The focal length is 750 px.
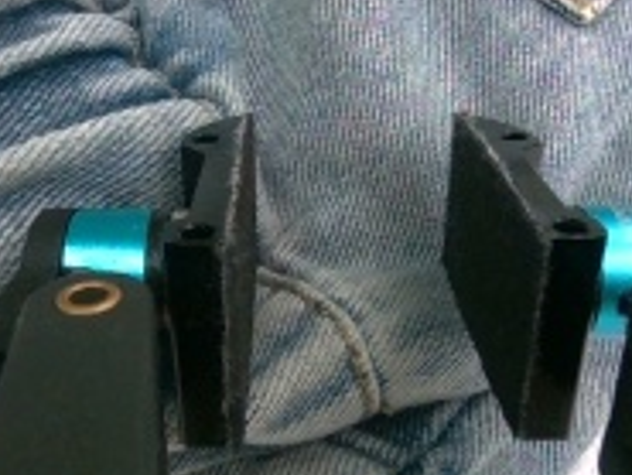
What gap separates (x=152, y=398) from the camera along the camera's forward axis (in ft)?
0.193

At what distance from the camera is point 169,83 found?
0.120 meters

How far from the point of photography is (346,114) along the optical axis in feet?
0.391

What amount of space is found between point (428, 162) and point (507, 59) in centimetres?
2.2

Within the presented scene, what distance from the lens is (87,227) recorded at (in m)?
0.086

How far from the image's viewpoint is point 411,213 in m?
0.118

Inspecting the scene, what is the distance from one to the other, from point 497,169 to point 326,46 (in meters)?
0.042

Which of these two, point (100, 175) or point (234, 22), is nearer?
point (100, 175)

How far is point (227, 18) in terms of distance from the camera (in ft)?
0.415

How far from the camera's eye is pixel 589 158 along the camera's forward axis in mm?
114

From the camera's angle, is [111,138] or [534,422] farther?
[111,138]

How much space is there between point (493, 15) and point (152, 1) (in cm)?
5.8

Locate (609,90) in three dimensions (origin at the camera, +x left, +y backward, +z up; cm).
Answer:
(-4.6, -11.8, 2.3)

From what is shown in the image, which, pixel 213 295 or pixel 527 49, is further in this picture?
pixel 527 49

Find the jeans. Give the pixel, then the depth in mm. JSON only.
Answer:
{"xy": [339, 1], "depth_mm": 119}

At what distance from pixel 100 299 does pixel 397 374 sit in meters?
0.050

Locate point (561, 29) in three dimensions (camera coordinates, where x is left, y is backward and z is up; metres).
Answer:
(-0.040, -0.120, 0.034)

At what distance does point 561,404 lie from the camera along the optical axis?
0.083 m
